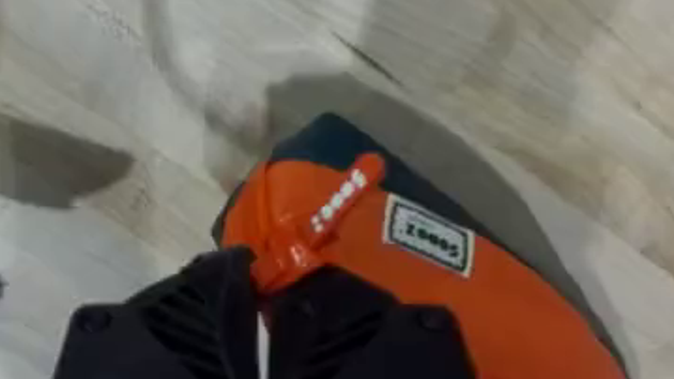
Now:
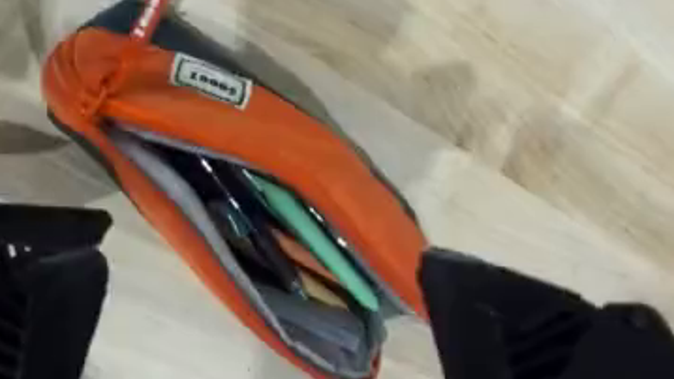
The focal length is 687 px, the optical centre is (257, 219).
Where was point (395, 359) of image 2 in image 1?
out of view
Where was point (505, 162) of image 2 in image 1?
out of view
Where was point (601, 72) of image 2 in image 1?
out of view
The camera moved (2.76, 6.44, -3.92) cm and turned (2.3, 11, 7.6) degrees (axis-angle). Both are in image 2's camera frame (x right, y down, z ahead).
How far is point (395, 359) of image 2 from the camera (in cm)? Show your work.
Same point in image 1: out of view, so can't triangulate
Estimated depth ≈ 44.4 cm
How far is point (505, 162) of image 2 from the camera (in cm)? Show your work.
Same point in image 1: out of view, so can't triangulate
Estimated depth ≈ 39.0 cm
